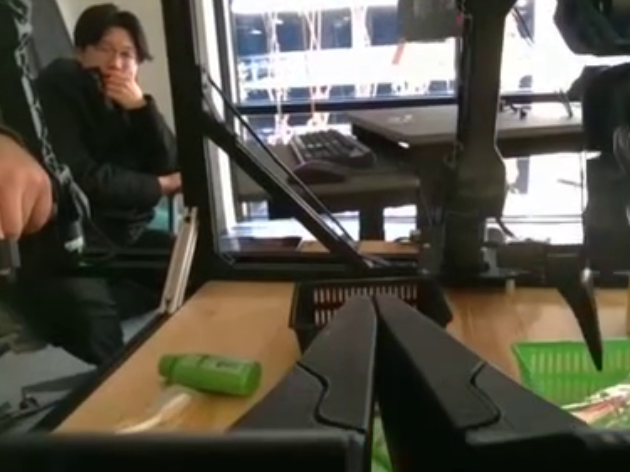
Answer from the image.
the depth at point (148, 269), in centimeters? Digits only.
79.3
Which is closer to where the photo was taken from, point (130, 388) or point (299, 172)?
point (130, 388)
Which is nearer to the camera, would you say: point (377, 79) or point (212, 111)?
point (212, 111)
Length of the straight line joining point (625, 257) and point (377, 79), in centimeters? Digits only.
316.8
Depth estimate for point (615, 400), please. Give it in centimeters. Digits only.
38.6
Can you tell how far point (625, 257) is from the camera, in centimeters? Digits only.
33.9
